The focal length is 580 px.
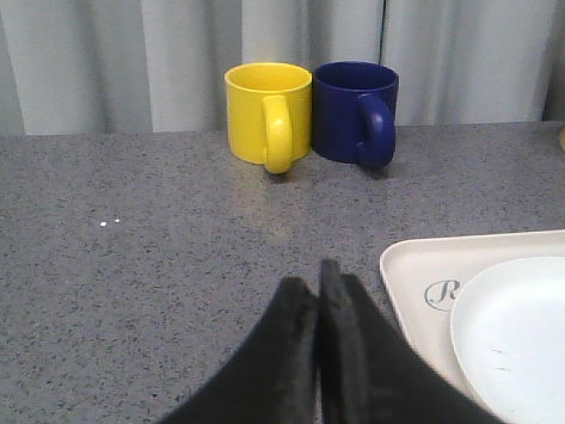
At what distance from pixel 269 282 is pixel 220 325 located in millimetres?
56

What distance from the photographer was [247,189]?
1.835 feet

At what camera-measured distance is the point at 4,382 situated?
36.8 centimetres

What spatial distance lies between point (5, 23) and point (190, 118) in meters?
0.202

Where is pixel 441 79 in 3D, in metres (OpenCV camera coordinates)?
(0.183, -0.153, 0.661)

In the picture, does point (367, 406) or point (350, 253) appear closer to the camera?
point (367, 406)

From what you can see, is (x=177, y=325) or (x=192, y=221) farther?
(x=192, y=221)

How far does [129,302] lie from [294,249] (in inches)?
5.19

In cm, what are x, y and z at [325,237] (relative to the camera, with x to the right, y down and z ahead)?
(3.6, 2.1, 49.0)

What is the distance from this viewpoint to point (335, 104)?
1.883 ft

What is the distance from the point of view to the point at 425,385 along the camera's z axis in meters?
0.078

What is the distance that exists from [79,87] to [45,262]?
0.254 meters

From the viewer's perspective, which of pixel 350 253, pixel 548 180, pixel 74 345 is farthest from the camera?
pixel 548 180

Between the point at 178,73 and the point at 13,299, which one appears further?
the point at 178,73

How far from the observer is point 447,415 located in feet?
0.228

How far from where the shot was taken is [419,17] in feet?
2.002

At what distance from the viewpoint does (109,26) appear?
635 mm

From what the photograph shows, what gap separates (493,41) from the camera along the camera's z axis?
63.2cm

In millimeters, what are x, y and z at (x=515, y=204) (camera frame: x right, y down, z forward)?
(213, -6, 527)

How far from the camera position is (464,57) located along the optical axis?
650 mm

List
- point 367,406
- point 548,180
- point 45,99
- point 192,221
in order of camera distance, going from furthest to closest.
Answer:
point 45,99
point 548,180
point 192,221
point 367,406

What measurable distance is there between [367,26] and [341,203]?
208 millimetres

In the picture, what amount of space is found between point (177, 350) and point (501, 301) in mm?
223
